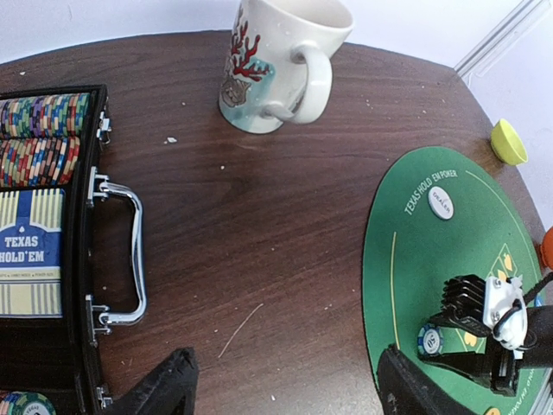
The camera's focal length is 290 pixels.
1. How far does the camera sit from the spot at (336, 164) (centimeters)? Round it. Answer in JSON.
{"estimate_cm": 31}
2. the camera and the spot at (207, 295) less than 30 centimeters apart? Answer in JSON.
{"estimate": true}
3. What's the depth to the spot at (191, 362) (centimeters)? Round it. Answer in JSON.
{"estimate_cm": 9}
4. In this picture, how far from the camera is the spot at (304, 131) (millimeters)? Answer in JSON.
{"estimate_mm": 311}
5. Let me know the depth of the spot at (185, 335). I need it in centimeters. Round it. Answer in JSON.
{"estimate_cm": 19}
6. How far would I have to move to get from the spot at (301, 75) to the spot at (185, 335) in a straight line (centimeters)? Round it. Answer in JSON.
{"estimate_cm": 22}
